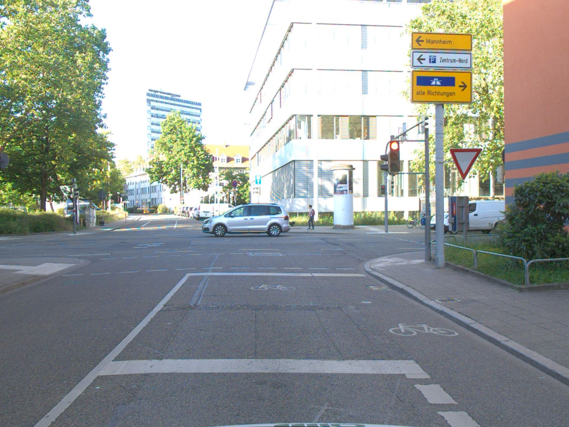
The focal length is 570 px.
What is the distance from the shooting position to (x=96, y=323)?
8.02 meters

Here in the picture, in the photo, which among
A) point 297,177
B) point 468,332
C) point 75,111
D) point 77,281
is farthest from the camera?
point 297,177

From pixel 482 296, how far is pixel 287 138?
45.4 meters

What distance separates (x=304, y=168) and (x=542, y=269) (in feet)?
130

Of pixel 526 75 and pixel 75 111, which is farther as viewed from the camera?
pixel 75 111

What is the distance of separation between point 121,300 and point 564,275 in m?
7.98

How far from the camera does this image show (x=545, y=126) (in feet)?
57.2

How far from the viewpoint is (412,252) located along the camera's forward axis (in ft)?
64.7

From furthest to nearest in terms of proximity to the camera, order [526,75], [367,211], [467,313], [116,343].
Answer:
[367,211], [526,75], [467,313], [116,343]

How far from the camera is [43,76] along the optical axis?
37576 mm

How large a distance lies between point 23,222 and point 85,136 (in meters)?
7.22

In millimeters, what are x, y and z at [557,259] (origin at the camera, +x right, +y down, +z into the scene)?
(5247, 849, 11002)

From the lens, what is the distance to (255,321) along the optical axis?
313 inches

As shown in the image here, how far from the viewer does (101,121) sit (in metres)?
39.5

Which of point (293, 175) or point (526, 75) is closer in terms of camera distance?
point (526, 75)

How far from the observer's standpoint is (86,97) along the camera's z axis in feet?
113

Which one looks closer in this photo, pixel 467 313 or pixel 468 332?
pixel 468 332

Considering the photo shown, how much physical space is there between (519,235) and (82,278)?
32.3 feet

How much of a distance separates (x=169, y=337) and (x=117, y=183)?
54035mm

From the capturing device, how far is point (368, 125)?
50.4 meters

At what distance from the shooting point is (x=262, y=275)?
1331cm

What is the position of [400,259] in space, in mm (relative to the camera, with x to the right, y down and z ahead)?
(3456, 1290, 17000)

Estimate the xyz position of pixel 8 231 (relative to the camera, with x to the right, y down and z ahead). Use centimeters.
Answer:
(-1689, 107, 3528)
